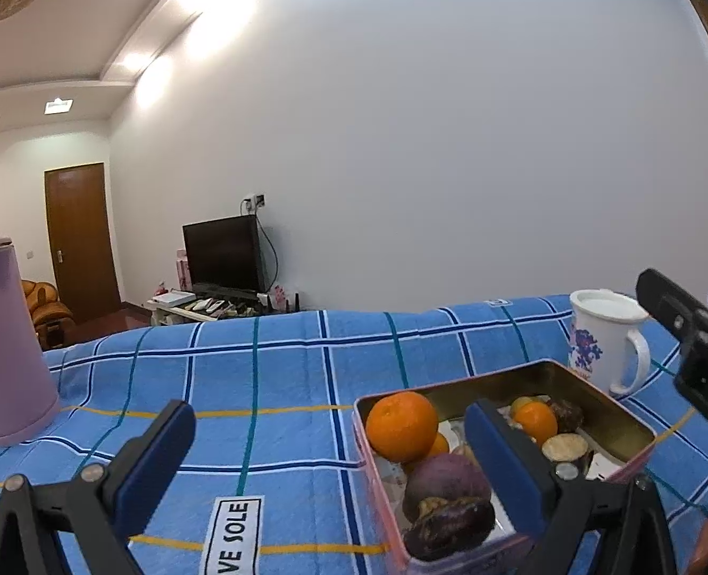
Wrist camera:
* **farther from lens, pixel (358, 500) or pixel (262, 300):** pixel (262, 300)
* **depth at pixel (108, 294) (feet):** 11.3
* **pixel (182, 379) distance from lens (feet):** 1.0
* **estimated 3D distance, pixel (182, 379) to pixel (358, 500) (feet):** 0.8
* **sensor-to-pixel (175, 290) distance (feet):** 8.0
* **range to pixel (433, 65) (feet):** 3.6
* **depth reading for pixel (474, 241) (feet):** 4.0
